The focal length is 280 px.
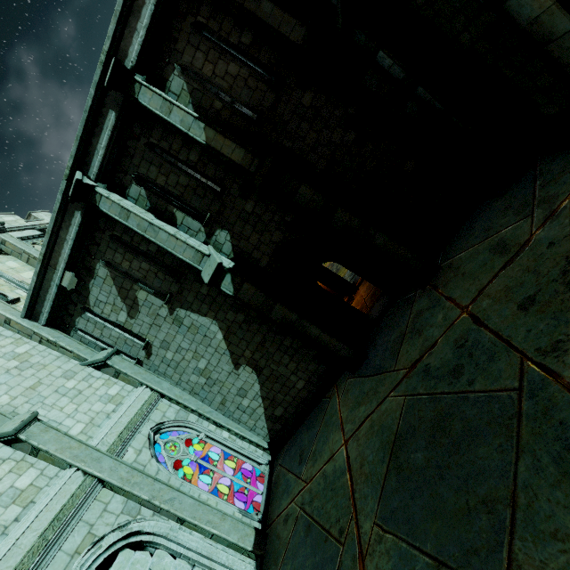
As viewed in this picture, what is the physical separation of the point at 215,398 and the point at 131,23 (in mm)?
11438

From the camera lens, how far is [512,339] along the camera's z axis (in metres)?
4.55

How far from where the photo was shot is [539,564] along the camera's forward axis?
2930 millimetres

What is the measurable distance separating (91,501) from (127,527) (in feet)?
3.54

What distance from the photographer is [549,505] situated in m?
3.10

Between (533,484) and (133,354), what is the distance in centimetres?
1114

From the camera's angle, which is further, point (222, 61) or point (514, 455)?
point (222, 61)

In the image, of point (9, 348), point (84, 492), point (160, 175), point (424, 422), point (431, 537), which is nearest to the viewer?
point (431, 537)

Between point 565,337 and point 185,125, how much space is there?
8984mm

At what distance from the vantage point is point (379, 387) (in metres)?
7.07

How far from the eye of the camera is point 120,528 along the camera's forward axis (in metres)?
6.78

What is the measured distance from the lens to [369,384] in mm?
7582

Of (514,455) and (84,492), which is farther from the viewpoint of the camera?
(84,492)

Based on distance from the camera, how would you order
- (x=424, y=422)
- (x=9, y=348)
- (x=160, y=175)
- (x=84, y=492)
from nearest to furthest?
(x=424, y=422)
(x=84, y=492)
(x=160, y=175)
(x=9, y=348)

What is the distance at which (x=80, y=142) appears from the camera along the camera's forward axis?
8.08 metres

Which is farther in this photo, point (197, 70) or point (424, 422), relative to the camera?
point (197, 70)

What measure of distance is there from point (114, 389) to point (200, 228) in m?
6.33

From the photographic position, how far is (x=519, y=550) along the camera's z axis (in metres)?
3.12

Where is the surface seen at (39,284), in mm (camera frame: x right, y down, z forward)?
(-8260, -15, 9594)

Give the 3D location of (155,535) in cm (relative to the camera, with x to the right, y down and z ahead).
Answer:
(-326, 632, 718)

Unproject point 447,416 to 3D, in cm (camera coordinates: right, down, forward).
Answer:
(278, 224, 487)

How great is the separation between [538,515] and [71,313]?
1268cm

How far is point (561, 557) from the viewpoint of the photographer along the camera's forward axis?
2814mm
